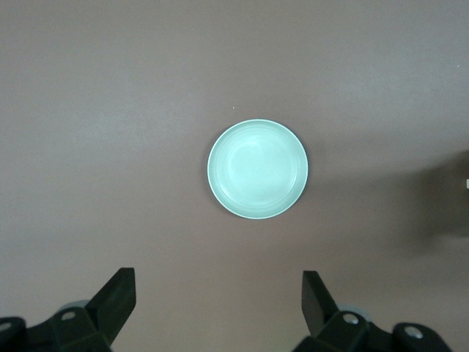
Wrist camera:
Width-wise, the green plate comes in at 0.19 metres.
